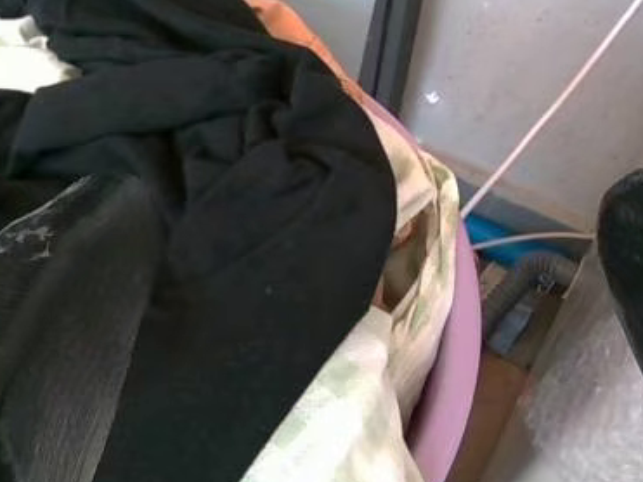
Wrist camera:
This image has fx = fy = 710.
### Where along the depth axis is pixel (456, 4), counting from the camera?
The camera is separated from pixel (456, 4) by 82.6 centimeters.

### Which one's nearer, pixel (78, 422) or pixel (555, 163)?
Looking at pixel (78, 422) and pixel (555, 163), the camera sits closer to pixel (78, 422).

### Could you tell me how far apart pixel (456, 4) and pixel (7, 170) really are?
The distance from pixel (456, 4) to pixel (7, 170) is 68.9 centimeters.

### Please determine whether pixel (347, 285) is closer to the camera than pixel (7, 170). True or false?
true

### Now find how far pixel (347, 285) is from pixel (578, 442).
Pixel (347, 285) lies at a distance from pixel (578, 442) of about 19.2 centimeters.

